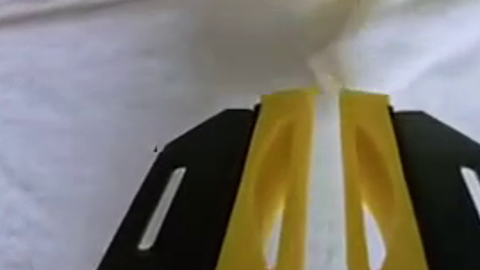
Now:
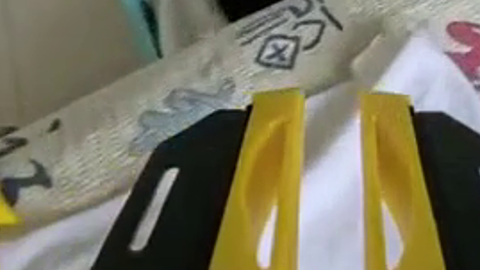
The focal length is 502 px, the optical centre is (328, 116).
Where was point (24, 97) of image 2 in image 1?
out of view
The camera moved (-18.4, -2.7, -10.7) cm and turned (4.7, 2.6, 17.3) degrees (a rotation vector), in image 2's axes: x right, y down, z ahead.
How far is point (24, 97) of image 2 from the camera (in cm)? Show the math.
In image 1: out of view, so can't triangulate
Depth by eye: about 121.4 cm
